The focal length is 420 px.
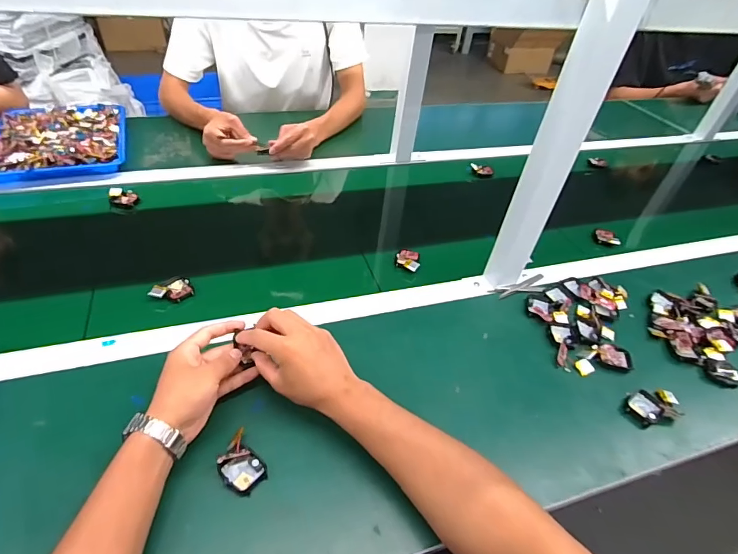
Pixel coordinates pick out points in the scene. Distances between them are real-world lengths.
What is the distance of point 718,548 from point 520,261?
3.648 ft

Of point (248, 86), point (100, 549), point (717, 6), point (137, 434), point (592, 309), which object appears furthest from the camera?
point (717, 6)

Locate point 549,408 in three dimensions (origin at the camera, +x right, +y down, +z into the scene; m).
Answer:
(0.222, 0.162, 0.513)

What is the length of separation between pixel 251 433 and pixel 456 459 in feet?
0.723

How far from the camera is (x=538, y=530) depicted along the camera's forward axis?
0.346 meters

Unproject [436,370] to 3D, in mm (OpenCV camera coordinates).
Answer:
(88, 123, 544)

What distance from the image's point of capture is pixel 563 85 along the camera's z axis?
0.486 m

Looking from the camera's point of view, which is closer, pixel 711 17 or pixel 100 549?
pixel 100 549

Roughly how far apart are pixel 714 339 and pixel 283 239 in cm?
105.8

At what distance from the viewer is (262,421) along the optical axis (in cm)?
46.3

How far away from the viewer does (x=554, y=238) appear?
843 millimetres

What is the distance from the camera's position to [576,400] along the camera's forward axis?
528mm

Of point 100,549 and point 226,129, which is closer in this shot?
point 100,549

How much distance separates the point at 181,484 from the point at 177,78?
92.2 centimetres

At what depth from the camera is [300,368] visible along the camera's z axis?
0.425 m

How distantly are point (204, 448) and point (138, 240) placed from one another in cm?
103.7

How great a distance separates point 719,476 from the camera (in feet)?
3.871

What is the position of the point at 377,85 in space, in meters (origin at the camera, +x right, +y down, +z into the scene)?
(0.050, -1.158, 2.543)

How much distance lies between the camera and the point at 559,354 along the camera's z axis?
573mm

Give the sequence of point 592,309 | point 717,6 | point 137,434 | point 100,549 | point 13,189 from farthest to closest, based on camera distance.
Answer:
point 717,6
point 13,189
point 592,309
point 137,434
point 100,549

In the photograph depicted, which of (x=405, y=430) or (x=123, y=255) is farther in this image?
(x=123, y=255)

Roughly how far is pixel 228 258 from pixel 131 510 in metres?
1.112

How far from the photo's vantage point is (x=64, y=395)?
461 millimetres
